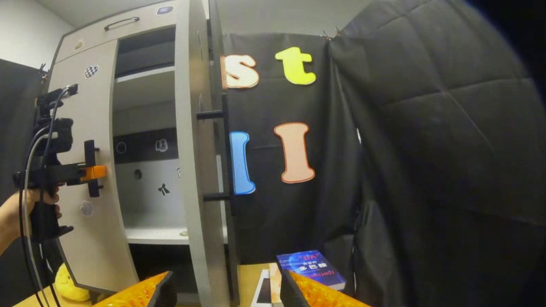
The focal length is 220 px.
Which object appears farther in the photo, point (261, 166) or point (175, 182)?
point (261, 166)

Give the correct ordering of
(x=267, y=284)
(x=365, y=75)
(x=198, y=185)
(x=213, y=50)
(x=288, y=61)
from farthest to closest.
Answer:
(x=288, y=61), (x=365, y=75), (x=267, y=284), (x=213, y=50), (x=198, y=185)

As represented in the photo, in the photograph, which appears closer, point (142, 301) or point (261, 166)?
point (142, 301)

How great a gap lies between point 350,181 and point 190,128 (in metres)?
0.970

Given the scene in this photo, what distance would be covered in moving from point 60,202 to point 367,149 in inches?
46.82

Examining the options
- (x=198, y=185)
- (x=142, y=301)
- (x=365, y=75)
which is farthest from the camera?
(x=365, y=75)

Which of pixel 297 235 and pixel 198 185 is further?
pixel 297 235

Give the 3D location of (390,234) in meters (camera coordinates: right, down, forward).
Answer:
(0.542, 0.372, 0.819)

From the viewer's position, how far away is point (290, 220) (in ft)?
3.423

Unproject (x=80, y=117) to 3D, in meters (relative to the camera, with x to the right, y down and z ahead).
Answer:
(-0.470, -0.130, 0.392)

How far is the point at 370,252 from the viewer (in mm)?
902

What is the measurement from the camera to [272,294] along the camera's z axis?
609mm

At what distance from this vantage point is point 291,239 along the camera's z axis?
3.417 ft

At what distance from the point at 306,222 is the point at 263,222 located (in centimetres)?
22.9

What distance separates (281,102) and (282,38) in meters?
0.480

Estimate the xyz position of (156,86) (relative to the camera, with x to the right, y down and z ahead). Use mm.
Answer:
(-318, -233, 543)

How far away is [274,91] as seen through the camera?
1071 millimetres

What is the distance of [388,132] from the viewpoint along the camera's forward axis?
804 millimetres

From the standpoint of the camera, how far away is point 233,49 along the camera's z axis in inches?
42.03

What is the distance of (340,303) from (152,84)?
2.135ft

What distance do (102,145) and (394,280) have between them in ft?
3.968

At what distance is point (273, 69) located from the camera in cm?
108.6

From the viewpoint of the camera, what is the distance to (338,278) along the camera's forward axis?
0.576 meters
